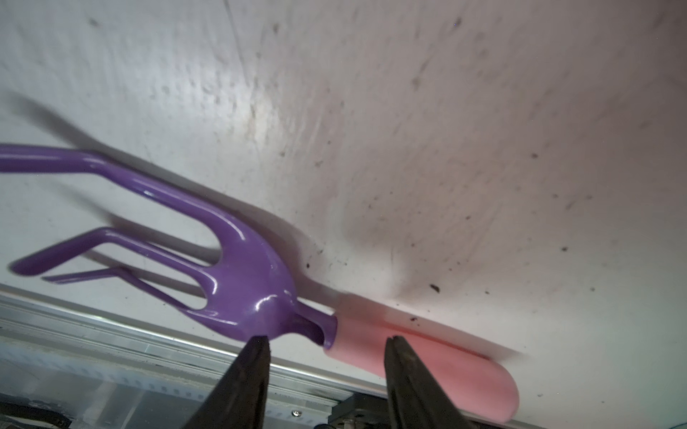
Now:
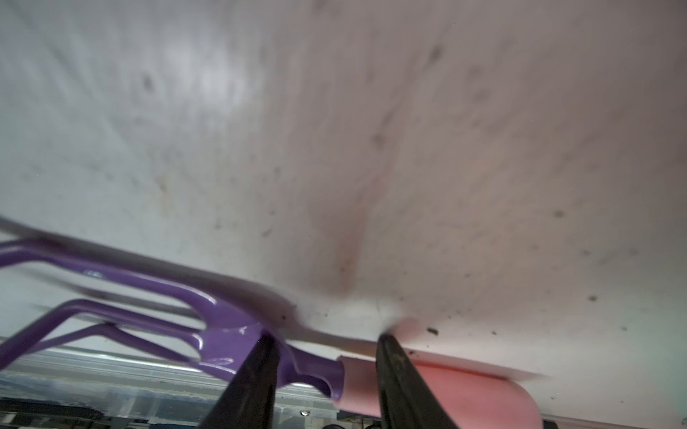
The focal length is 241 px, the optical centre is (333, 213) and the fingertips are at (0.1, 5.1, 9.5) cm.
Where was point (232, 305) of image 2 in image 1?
[264, 242]
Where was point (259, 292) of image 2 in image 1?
[293, 233]
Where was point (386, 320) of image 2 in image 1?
[397, 272]
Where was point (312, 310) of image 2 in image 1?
[335, 256]
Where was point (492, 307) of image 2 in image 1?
[486, 260]
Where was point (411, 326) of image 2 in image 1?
[417, 282]
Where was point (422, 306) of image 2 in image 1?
[429, 255]
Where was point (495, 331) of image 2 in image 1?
[488, 290]
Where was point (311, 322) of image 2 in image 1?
[331, 273]
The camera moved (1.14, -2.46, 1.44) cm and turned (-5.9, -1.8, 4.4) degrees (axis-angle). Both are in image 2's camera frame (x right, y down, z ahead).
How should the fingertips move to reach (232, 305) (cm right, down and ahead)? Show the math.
Same point in image 1: (264, 242)
Lens distortion: small
Corrected for the turn = (264, 242) rotated by (5.9, 1.8, -4.4) degrees = (274, 222)
Parallax in y = 222 − 305 = -83 px
Pixels from centre = 222 − 213 = 9 px
Depth = (focal length × move down − pixels from centre × move ahead) / parallax = (241 × (-2.46) − 9 × 1.44) / (-83) = (-592.86 − 12.96) / (-83) = -605.82 / (-83) = 7.3 cm
Right of the camera ≈ -3.1 cm
Down from the camera ≈ 2.6 cm
From the fingertips = (right, down, depth) − fingertips = (-3.1, 2.6, 7.3) − (0.1, 5.1, 9.5) = (-3.2, -2.5, -2.2) cm
Is that point where the fingertips would close? no
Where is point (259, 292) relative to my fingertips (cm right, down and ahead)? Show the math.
Same point in image 1: (293, 233)
Lens distortion: small
Corrected for the turn = (293, 233) rotated by (5.9, 1.8, -4.4) degrees = (302, 211)
Parallax in y = 211 − 292 = -81 px
Pixels from centre = 211 − 213 = -2 px
Depth = (focal length × move down − pixels from centre × move ahead) / parallax = (241 × (-2.46) − (-2) × 1.44) / (-81) = (-592.86 − (-2.88)) / (-81) = -589.98 / (-81) = 7.3 cm
Right of the camera ≈ -2.2 cm
Down from the camera ≈ 2.2 cm
From the fingertips = (right, down, depth) − fingertips = (-2.2, 2.2, 7.3) − (0.1, 5.1, 9.5) = (-2.3, -2.9, -2.2) cm
Is that point where the fingertips would close? no
